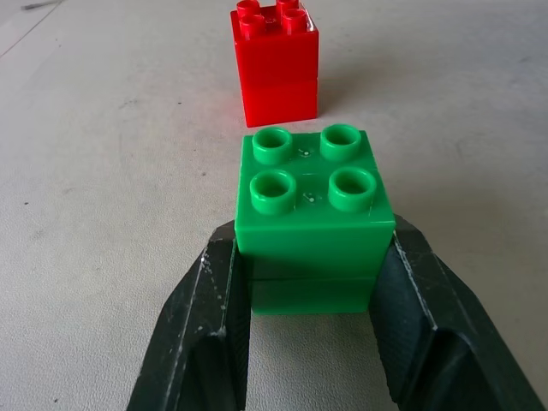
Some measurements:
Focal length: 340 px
Which is closer to where the photo was taken from, the green cube at pixel column 312, row 217 or point column 150, row 225?
Answer: the green cube at pixel column 312, row 217
How far away from the viewer does point column 249, row 61 sit?
Answer: 128 mm
Please report the distance between the lens and point column 408, row 366.
Answer: 65 mm
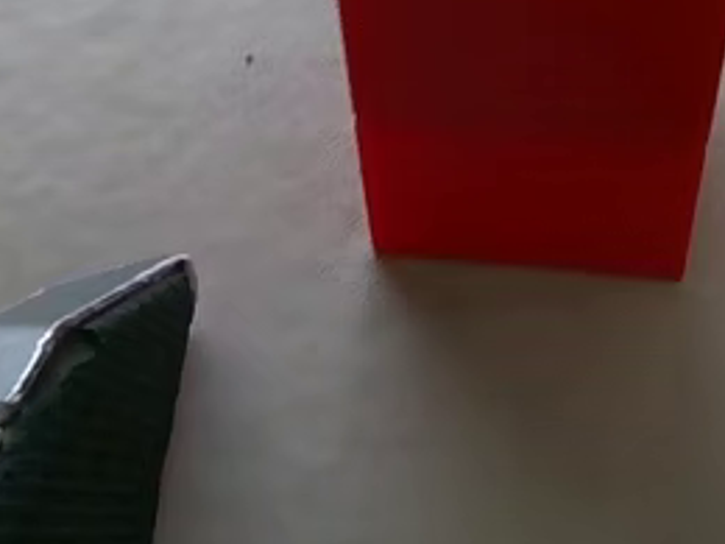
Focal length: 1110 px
Which is closer to where the photo was taken from, the red cube at pixel column 545, row 4 or point column 347, row 154?
Answer: the red cube at pixel column 545, row 4
How far away from the viewer does point column 196, row 252 sit?
Answer: 114 mm
Please report the distance between the lens and point column 82, row 411.
Answer: 80 mm
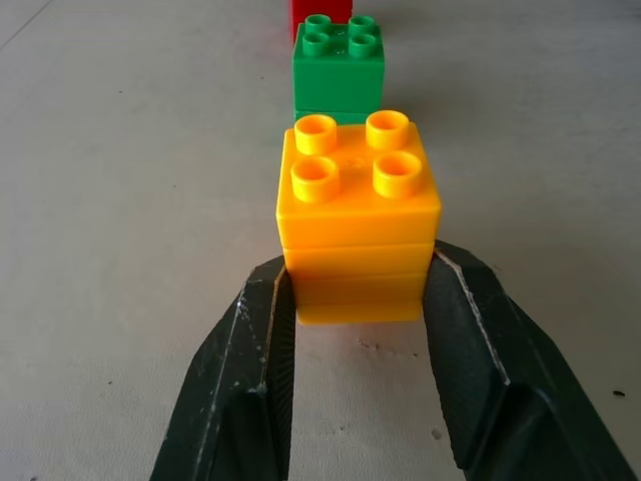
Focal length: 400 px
Which is closer to where the photo was taken from, the yellow cube at pixel column 359, row 215 or point column 155, row 420?
Answer: the yellow cube at pixel column 359, row 215
How far away from the viewer does the green cube at pixel column 339, row 69 sit?
Answer: 139 mm
Please report the distance between the lens and point column 247, row 292.
Answer: 79 mm
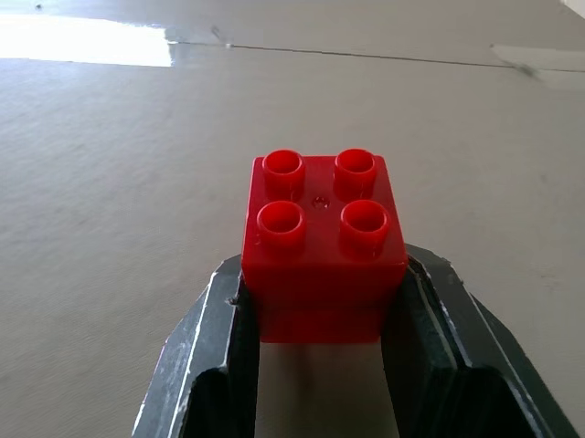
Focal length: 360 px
Which is closer to where the photo was taken from, the red cube at pixel column 322, row 241 or point column 374, row 345?
Answer: the red cube at pixel column 322, row 241
How far away from the viewer does point column 377, row 324 sit?
Answer: 80 mm
Please report the distance between the lens and point column 305, row 318.
Answer: 79 mm
